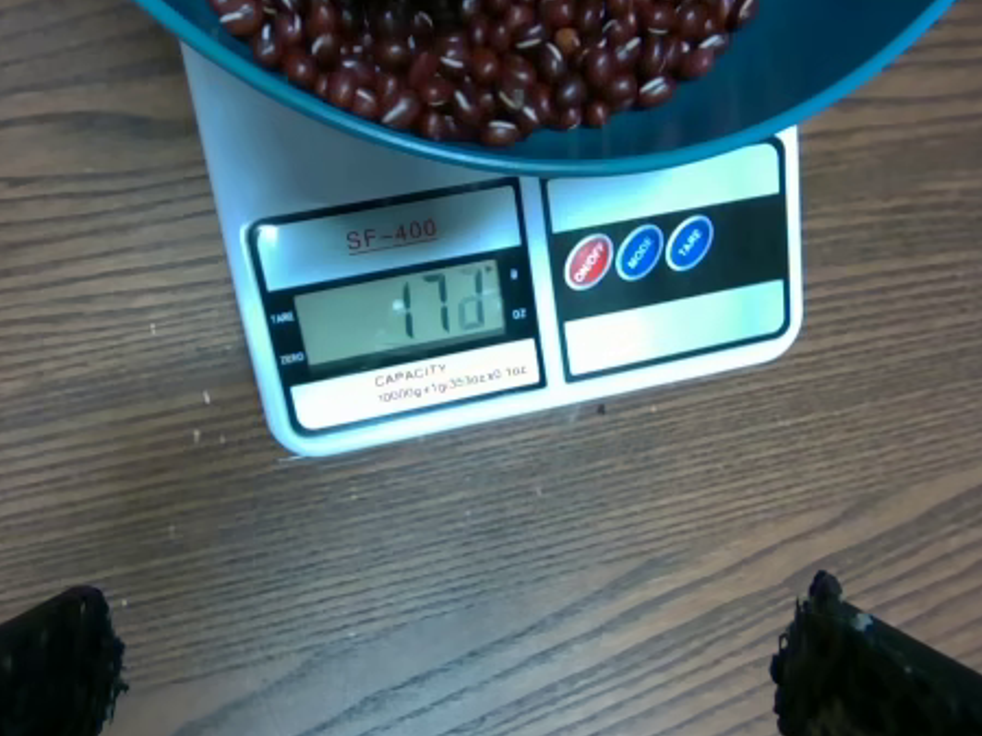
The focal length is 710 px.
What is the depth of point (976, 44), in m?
0.220
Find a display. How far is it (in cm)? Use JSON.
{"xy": [426, 309], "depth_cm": 18.4}
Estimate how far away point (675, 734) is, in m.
0.231
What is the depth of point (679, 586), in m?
0.225
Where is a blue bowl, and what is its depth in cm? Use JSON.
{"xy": [823, 36], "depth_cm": 12.1}
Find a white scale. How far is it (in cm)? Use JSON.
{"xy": [470, 298], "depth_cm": 18.5}
